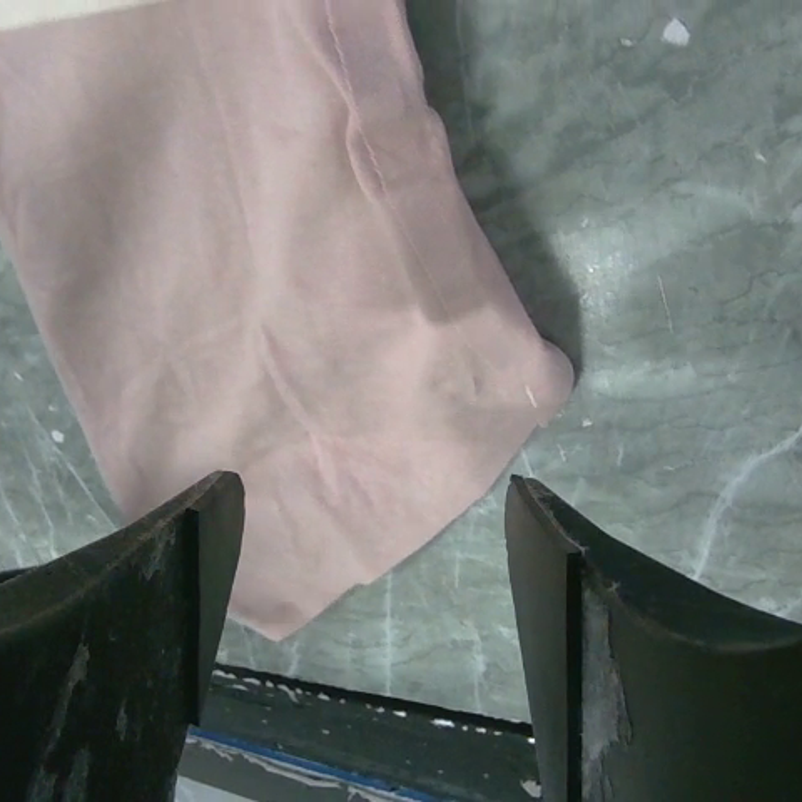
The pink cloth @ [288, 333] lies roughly 0.068 m from the fingertips.
